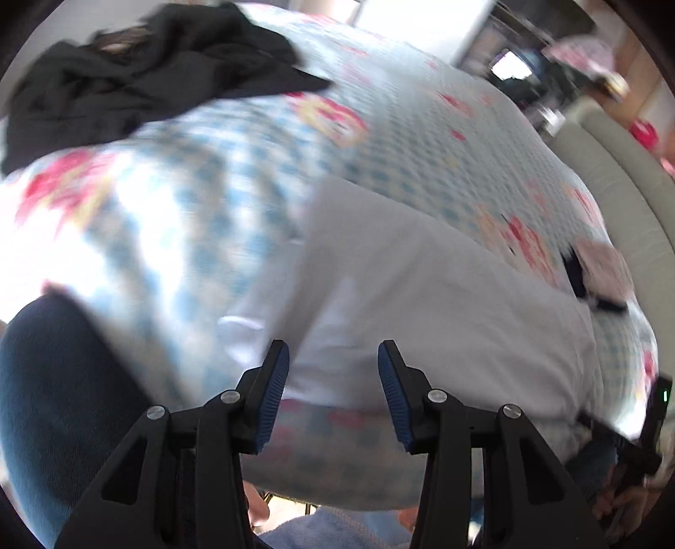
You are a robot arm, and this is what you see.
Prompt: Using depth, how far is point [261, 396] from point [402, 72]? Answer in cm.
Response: About 86.2 cm

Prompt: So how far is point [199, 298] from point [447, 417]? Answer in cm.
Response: About 13.0 cm

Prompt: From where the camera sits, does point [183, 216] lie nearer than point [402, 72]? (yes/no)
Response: Yes

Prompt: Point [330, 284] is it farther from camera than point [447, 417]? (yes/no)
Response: Yes

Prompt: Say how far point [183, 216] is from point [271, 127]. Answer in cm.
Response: About 15.0 cm

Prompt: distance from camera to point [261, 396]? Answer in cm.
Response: About 7.7 cm

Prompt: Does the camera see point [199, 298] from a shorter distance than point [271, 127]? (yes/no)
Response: Yes

